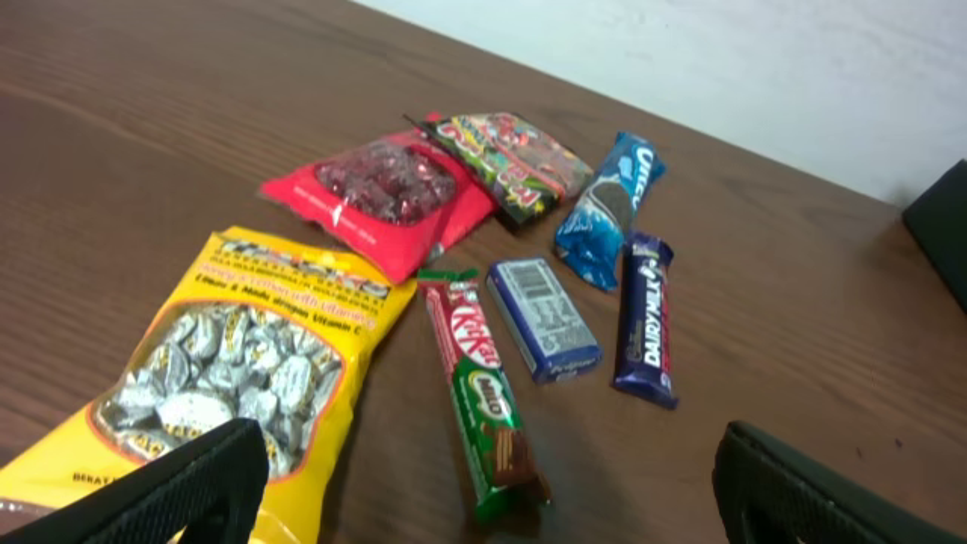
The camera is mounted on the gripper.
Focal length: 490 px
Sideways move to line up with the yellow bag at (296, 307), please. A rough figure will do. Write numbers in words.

left nine centimetres

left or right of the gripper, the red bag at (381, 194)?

left

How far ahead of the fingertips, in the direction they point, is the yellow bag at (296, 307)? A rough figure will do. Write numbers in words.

thirteen centimetres

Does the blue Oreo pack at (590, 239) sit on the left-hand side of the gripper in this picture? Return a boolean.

false

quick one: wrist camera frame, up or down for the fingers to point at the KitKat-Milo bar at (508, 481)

down

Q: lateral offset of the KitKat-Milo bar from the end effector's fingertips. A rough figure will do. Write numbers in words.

right one centimetre

